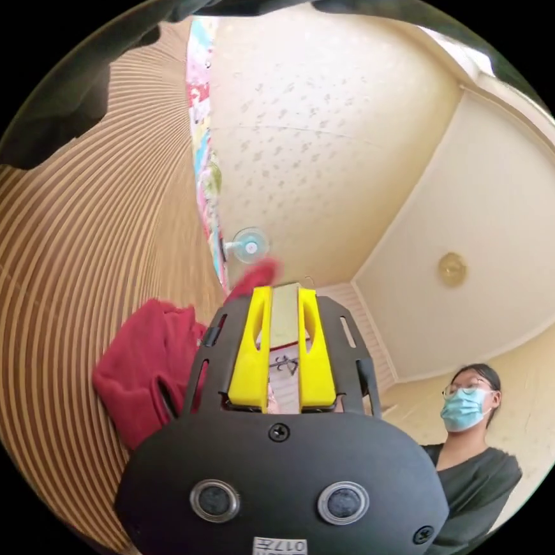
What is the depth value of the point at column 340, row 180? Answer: 223.3 centimetres.
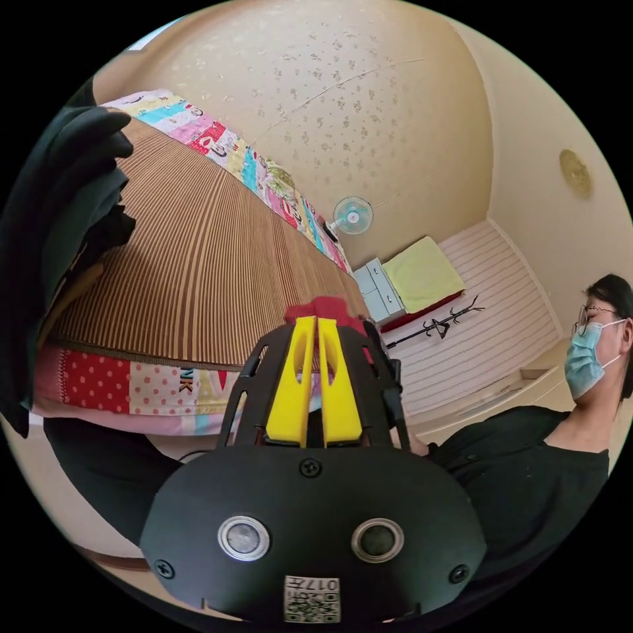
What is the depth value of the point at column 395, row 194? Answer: 220.6 centimetres.
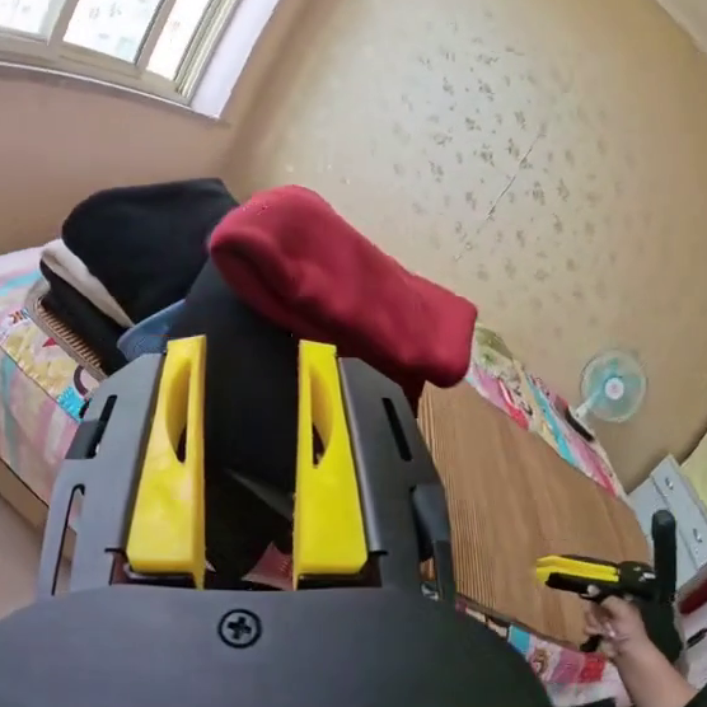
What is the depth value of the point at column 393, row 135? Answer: 233.3 centimetres.
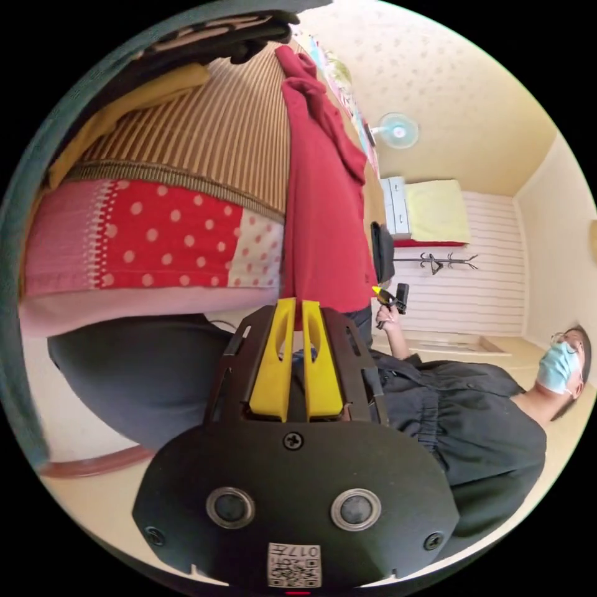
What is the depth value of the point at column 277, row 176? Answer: 23.3 centimetres.
